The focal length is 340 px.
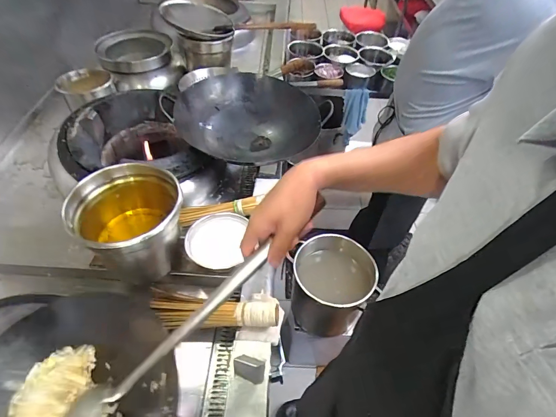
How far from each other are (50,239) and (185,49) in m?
0.892

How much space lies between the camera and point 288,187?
1.384ft

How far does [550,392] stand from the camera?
16.3 cm

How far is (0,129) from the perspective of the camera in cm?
113.9

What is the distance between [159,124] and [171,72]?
0.364 m

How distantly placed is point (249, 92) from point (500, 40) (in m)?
0.691

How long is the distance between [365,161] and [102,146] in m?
0.977

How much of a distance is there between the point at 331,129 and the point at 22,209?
3.915 ft

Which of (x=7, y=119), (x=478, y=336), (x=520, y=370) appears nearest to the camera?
(x=520, y=370)

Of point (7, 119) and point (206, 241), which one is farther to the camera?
point (7, 119)

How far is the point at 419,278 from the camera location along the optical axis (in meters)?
0.275

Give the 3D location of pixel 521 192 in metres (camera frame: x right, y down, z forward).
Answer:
(0.149, -0.010, 0.205)

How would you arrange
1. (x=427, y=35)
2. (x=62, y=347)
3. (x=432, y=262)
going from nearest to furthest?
(x=432, y=262)
(x=62, y=347)
(x=427, y=35)

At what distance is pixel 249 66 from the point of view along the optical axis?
174.9 centimetres

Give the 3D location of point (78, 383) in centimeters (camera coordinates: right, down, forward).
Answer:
(-33.0, 29.0, 55.6)

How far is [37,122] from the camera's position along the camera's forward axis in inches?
47.63

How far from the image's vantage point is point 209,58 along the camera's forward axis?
133.0 cm

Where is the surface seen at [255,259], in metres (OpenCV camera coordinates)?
(-0.030, 0.069, 0.456)

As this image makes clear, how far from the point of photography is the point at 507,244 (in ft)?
0.654

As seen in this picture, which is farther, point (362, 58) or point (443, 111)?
point (362, 58)

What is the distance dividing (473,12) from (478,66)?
0.382ft

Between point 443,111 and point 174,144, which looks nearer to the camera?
point 443,111

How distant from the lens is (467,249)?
23.7 cm
